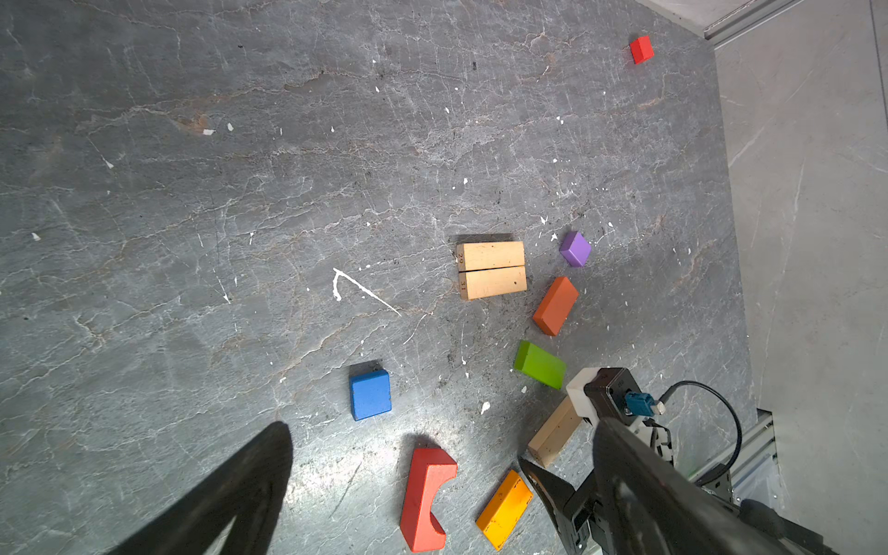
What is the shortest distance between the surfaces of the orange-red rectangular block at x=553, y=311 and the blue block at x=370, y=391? 17.4 cm
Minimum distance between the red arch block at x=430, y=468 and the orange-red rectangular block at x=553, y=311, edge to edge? 15.6 cm
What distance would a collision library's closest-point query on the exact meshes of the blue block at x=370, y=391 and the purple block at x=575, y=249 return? 24.1 cm
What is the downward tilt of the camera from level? 62°
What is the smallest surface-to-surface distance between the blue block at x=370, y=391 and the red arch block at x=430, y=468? 4.6 cm
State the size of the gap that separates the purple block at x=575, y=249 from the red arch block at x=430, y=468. 23.9 cm
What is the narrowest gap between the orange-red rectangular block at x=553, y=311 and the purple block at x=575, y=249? 2.4 cm
